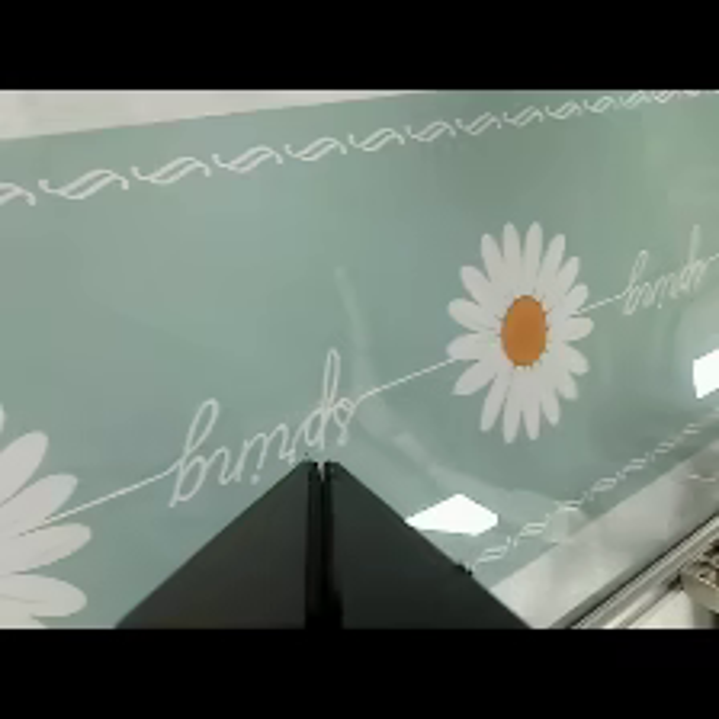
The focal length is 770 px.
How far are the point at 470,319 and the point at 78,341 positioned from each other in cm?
20.3

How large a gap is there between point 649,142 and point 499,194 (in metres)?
0.144

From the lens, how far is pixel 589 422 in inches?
18.39

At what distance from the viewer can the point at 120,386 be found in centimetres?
29.4

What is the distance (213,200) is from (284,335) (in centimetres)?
6.4

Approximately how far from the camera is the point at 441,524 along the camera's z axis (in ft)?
1.306

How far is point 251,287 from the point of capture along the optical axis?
12.82 inches

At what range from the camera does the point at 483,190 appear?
15.83 inches

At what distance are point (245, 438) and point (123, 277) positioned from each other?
0.084 metres

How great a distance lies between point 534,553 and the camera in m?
0.445

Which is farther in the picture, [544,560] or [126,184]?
[544,560]

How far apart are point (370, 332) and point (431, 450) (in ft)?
0.237

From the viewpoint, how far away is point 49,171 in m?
0.275

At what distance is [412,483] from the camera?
385mm

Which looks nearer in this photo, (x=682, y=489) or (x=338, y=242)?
(x=338, y=242)

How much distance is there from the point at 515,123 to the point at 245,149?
0.168m

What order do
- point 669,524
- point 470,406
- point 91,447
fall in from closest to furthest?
point 91,447 → point 470,406 → point 669,524

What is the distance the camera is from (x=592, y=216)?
1.498 feet

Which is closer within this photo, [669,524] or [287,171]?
[287,171]

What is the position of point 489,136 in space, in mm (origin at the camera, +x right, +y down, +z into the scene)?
(81, -123, 403)

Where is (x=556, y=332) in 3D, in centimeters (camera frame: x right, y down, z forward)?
(12.8, -2.3, 44.4)

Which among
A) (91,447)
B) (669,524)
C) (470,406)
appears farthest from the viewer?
(669,524)

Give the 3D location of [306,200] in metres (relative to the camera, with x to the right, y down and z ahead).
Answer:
(-0.012, -0.076, 0.339)
